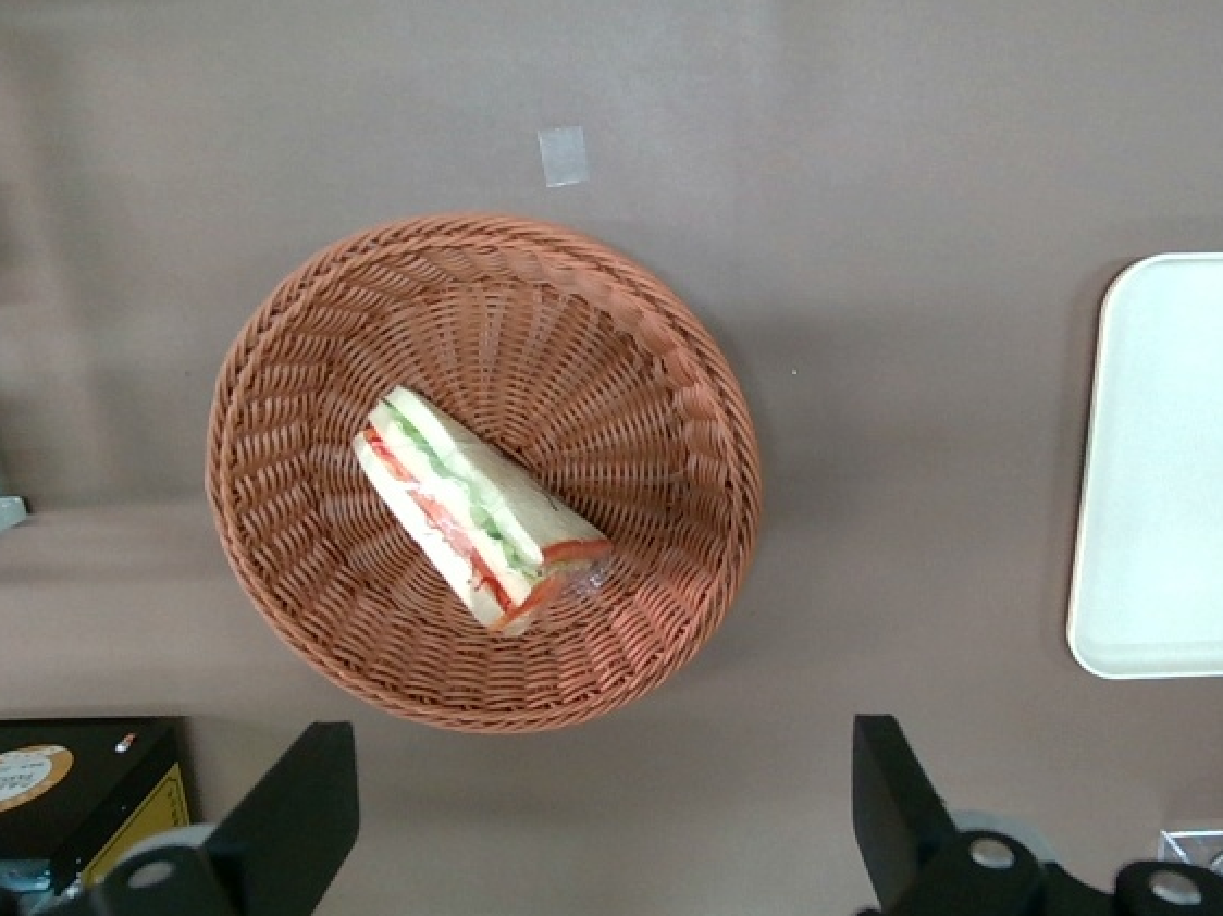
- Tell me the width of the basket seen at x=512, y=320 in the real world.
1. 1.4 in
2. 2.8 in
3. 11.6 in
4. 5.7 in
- 3
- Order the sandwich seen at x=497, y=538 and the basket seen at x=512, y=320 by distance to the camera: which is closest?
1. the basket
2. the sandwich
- 2
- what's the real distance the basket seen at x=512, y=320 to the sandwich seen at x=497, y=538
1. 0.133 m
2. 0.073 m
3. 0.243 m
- 1
